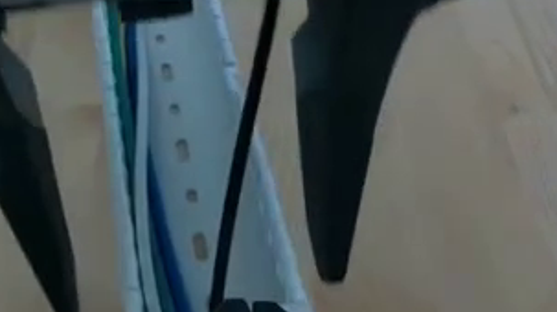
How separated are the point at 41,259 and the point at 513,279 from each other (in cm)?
16.8

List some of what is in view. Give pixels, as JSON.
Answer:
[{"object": "ziptie", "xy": [249, 131]}]

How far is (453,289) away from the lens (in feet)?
0.732

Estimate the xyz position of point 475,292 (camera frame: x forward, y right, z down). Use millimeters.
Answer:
(223, 69, 49)

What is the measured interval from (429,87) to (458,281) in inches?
3.89

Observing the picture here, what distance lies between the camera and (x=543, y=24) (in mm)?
315

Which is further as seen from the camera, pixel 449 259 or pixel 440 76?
pixel 440 76

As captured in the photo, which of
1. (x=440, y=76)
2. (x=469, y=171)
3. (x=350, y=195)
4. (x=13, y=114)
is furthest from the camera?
(x=440, y=76)

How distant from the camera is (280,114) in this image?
0.911ft

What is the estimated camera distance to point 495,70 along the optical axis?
295 millimetres

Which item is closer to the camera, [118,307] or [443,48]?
[118,307]

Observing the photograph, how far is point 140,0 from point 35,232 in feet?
0.209

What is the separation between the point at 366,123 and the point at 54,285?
8.5cm

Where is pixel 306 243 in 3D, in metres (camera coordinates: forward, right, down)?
(0.234, 0.010, 0.034)

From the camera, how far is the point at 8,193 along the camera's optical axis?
13.3 centimetres

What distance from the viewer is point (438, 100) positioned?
11.15 inches

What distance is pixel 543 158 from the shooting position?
26.2 cm

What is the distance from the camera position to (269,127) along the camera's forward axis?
273 mm
